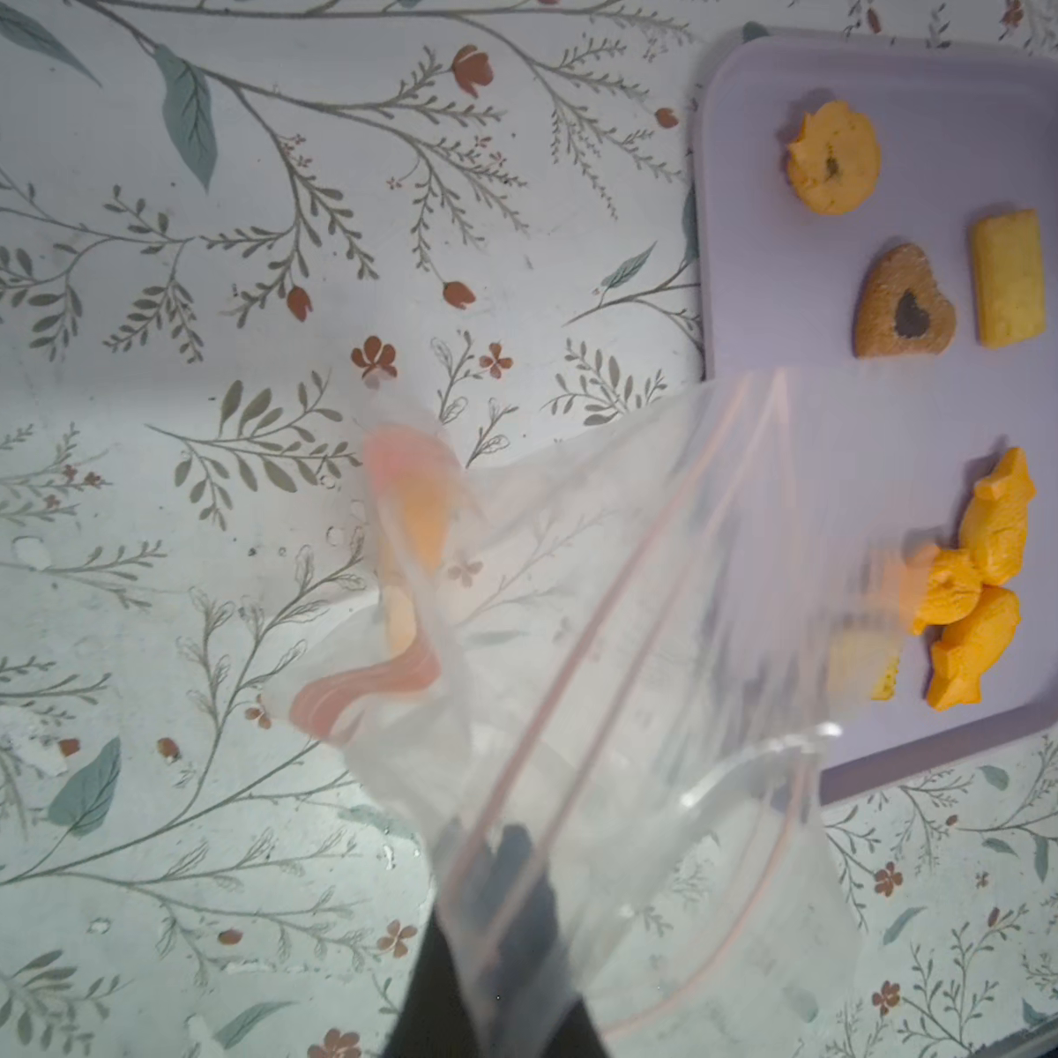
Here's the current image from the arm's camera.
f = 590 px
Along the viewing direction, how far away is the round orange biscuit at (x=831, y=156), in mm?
around 240 mm
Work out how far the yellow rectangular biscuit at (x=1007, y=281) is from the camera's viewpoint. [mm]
around 273 mm
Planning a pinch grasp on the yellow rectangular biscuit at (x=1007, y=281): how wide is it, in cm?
around 3.4 cm
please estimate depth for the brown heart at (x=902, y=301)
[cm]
around 26.0 cm
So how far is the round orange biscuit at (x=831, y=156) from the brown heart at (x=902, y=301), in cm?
around 6.7 cm
